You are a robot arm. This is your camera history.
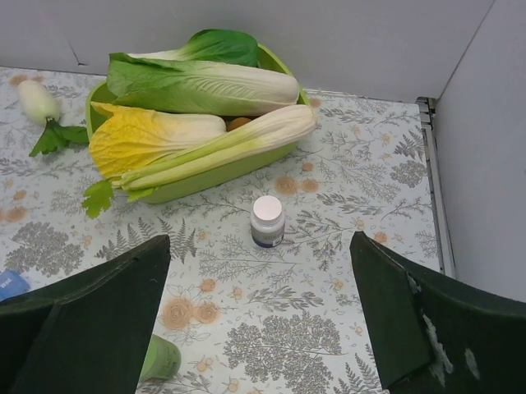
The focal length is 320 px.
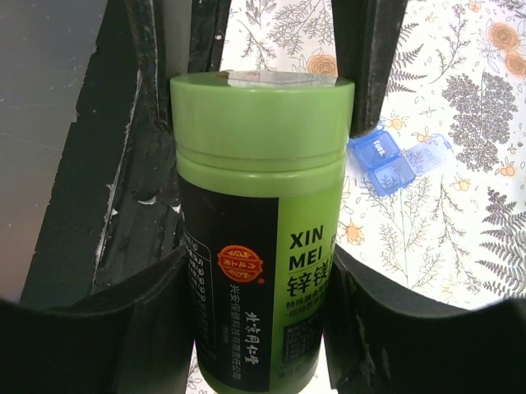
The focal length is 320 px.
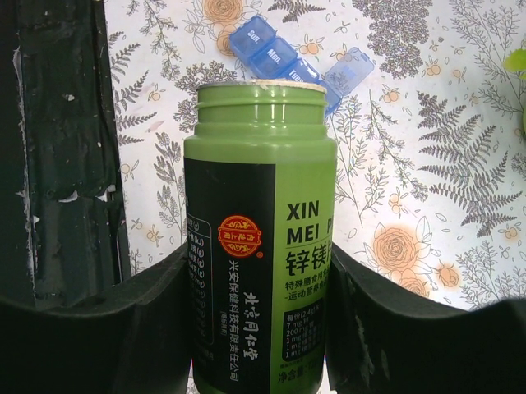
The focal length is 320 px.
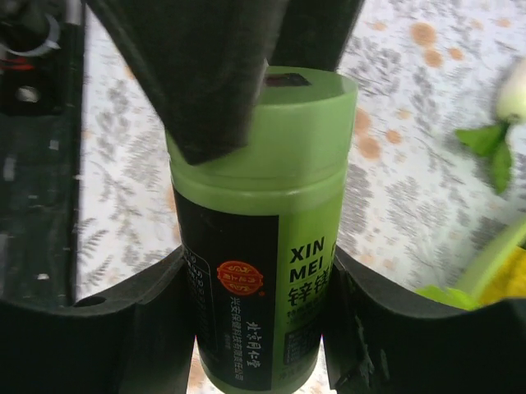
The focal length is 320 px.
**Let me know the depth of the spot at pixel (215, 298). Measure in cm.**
9.3 cm

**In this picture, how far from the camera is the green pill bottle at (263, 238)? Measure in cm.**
7.9 cm

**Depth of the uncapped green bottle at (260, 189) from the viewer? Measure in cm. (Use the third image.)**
8.4 cm

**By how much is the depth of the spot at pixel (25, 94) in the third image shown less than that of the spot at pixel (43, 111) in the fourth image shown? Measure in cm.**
9.2 cm

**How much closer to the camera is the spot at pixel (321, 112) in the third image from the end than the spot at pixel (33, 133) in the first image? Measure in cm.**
55.3 cm

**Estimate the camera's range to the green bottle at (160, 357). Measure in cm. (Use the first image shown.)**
33.7 cm

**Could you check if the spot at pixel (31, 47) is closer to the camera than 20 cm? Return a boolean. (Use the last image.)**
False

